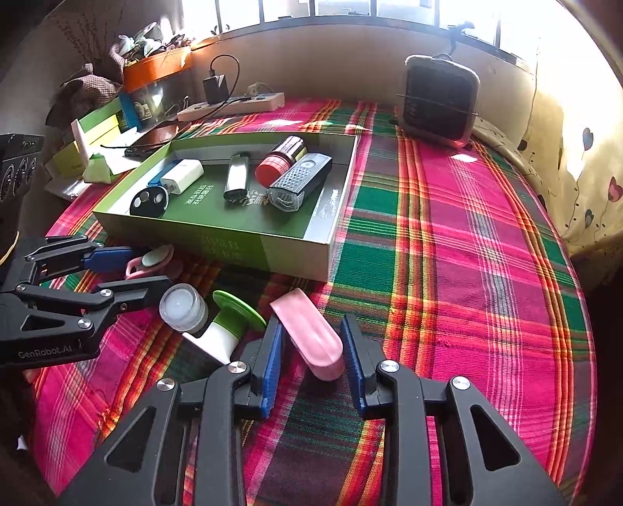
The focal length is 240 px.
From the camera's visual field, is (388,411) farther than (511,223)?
No

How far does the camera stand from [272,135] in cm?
22.3

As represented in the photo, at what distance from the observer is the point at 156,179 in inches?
8.75

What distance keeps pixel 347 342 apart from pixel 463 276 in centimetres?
10.7

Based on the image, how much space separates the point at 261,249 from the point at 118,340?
0.124 meters

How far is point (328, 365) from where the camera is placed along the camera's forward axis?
9.7cm

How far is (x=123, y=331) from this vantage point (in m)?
0.126

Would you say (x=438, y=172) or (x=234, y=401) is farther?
(x=438, y=172)

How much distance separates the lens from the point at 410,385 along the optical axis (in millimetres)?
66

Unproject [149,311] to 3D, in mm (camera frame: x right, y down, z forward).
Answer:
(-112, 35, 137)

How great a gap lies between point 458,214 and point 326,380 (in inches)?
7.11

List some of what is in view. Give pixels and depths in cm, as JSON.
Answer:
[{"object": "pink cap", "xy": [311, 342], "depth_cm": 10.5}]

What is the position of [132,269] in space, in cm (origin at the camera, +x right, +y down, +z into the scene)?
(-12.5, 0.6, 13.5)

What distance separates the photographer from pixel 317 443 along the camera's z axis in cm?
8.9

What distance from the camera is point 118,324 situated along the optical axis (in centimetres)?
13.0

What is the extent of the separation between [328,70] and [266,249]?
0.517m

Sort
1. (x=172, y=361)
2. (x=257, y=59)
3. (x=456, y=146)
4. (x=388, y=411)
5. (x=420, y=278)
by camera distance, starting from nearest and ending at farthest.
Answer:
(x=388, y=411), (x=172, y=361), (x=420, y=278), (x=456, y=146), (x=257, y=59)

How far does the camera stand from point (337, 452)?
0.085 metres
